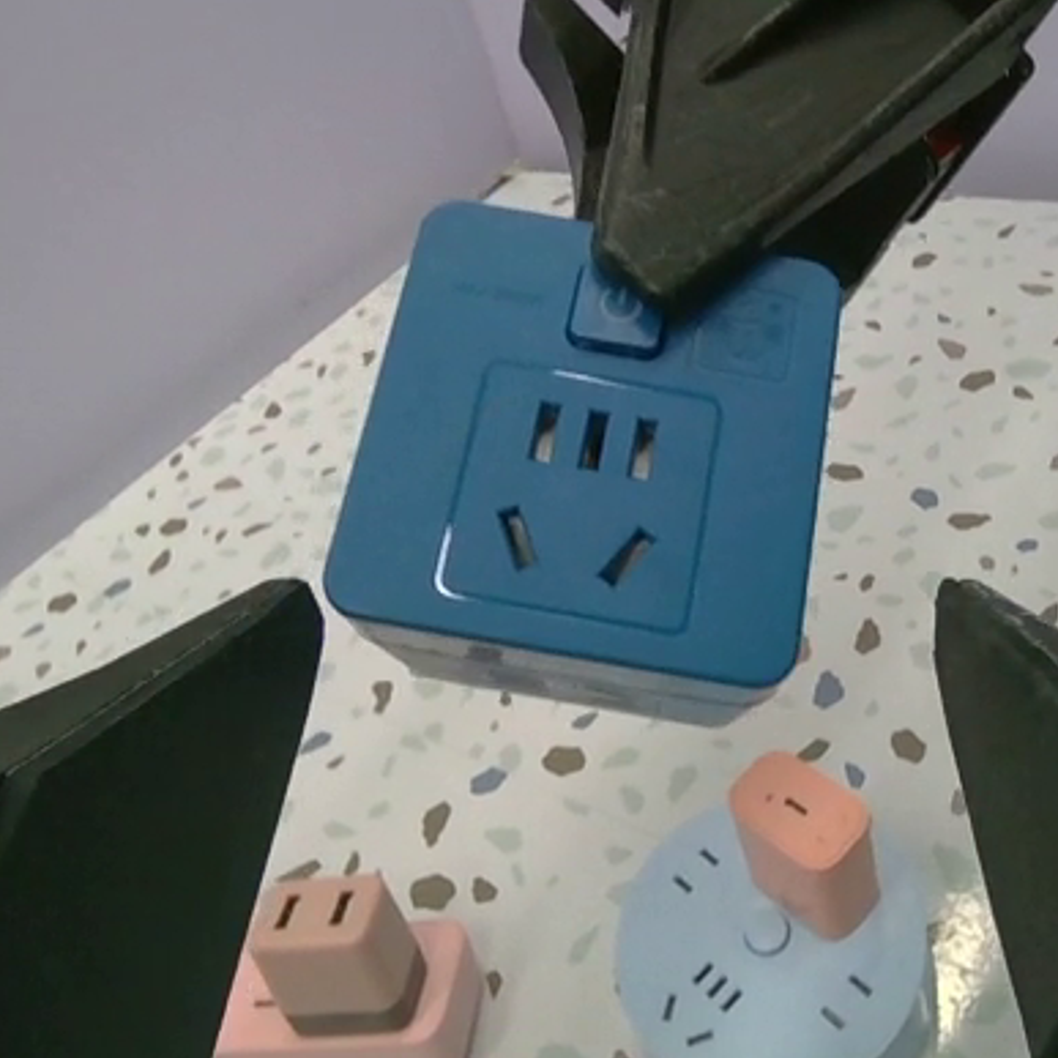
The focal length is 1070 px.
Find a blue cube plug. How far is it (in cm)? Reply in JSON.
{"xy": [575, 520], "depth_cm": 12.9}
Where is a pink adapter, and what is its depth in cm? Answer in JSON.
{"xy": [345, 991], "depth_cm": 32.2}
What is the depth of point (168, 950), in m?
0.10
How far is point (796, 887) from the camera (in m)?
0.32
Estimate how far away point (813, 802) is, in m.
0.32
